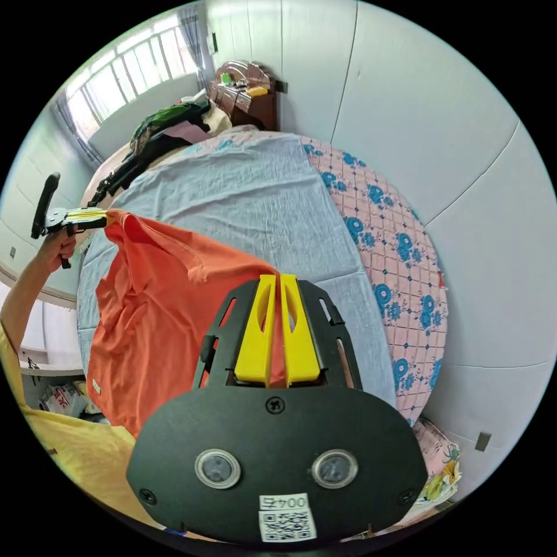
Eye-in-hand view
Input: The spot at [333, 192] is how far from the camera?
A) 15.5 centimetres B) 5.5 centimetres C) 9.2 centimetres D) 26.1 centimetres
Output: D
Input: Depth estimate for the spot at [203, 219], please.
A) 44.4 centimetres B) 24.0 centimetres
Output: B
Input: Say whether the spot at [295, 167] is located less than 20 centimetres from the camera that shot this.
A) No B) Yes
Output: A
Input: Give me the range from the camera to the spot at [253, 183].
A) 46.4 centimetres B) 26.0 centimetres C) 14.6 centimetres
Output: B
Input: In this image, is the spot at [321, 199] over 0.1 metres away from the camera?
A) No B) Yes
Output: B
